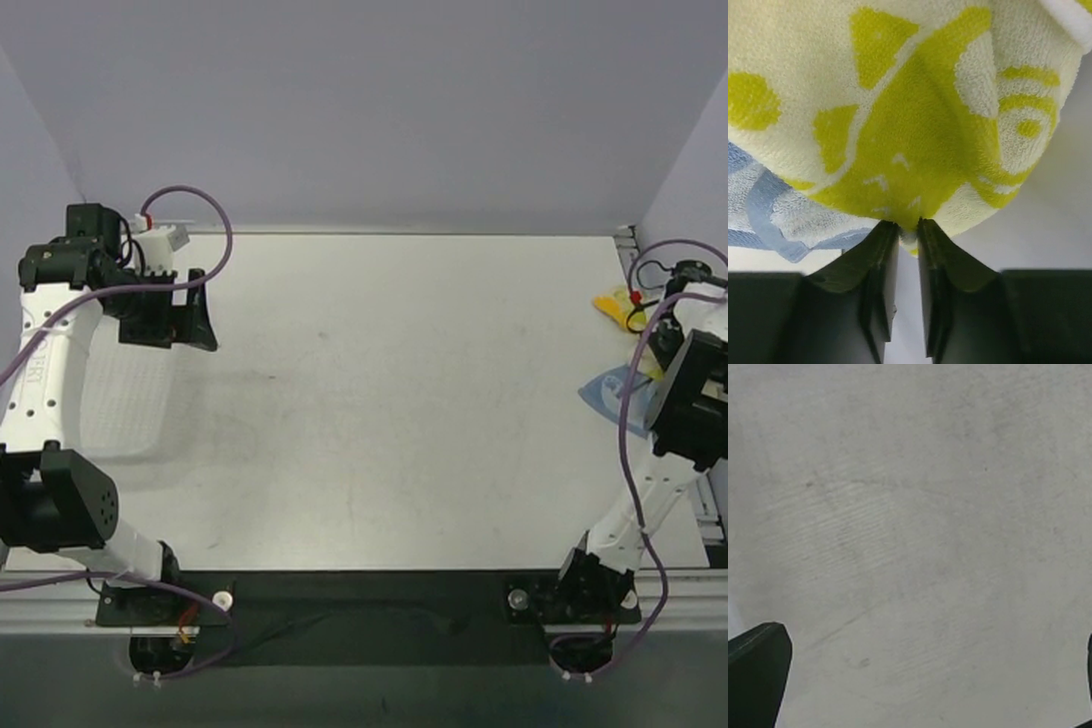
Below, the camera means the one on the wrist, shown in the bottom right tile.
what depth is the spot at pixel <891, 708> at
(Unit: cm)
40.8 centimetres
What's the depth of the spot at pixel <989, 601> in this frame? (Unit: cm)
40.1 centimetres
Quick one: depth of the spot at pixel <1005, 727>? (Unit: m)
0.442 metres
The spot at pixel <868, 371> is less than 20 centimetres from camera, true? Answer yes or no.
no
